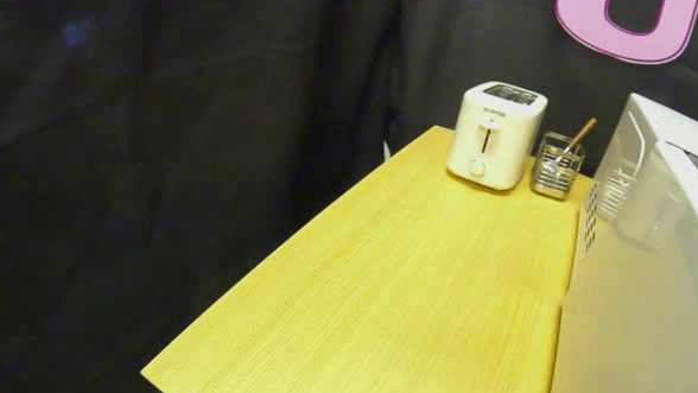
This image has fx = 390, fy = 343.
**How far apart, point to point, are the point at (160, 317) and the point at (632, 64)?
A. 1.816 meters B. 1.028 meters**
B

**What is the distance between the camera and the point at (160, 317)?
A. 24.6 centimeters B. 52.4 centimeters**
B

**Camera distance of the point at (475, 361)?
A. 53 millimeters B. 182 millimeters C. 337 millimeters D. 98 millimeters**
C

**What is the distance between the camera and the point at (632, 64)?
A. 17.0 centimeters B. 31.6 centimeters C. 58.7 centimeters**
C

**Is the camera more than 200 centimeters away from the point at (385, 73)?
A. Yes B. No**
B

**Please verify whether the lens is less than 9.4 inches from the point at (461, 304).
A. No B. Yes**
A

